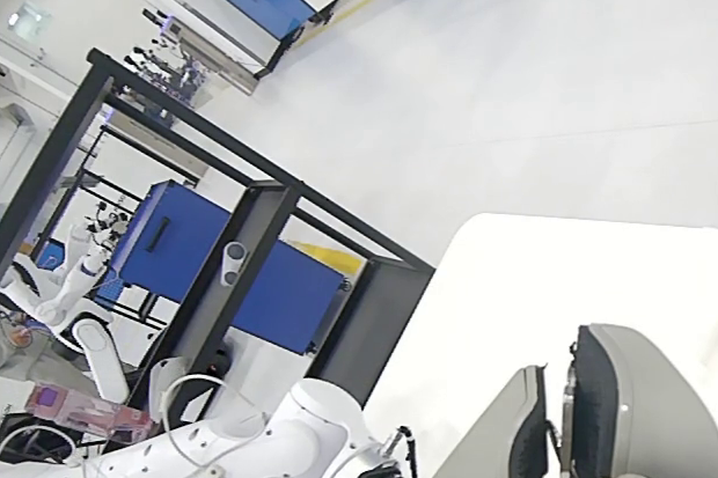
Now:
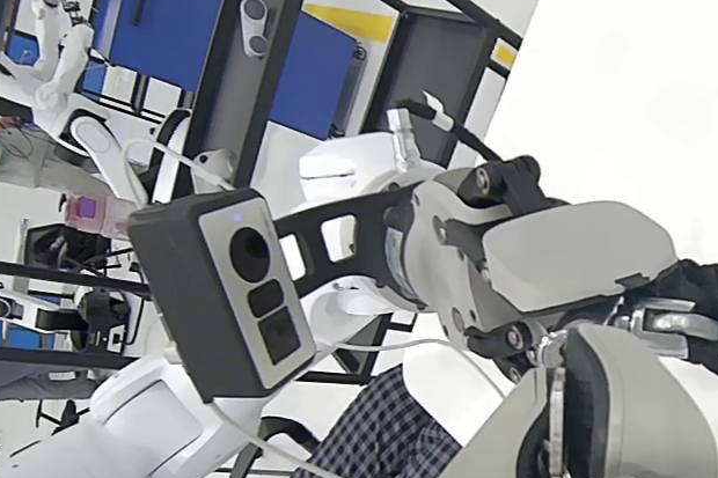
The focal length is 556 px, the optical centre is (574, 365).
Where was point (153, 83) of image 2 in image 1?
[161, 300]
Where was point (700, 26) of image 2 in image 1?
[544, 286]
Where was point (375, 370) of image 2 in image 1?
out of view
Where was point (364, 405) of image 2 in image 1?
out of view
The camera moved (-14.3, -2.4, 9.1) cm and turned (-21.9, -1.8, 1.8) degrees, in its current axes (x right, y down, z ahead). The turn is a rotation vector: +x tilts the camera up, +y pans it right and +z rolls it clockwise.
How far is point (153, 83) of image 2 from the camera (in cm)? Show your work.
In image 1: (161, 300)
Lens distortion: too large to triangulate
Depth ≈ 348.4 cm
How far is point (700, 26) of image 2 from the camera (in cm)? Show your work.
In image 1: (544, 286)
Lens distortion: too large to triangulate
Depth ≈ 50.7 cm
